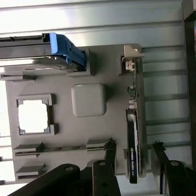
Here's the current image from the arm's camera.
<question>Not the length, the width: how wide is the raised square block at (88,99)? Measure in meters. Number only.</question>
<answer>0.029</answer>
<question>hey which is further back, the drive at (26,54) or the grey tray at (73,136)</question>
<answer>grey tray</answer>
<question>I'd like to know which is nearer the camera: the gpu at (133,136) or the cpu at (32,115).</question>
<answer>gpu</answer>
<question>what is distance of the raised square block at (88,99) to the camera
Measure in meters. Number only.</question>
<answer>0.167</answer>
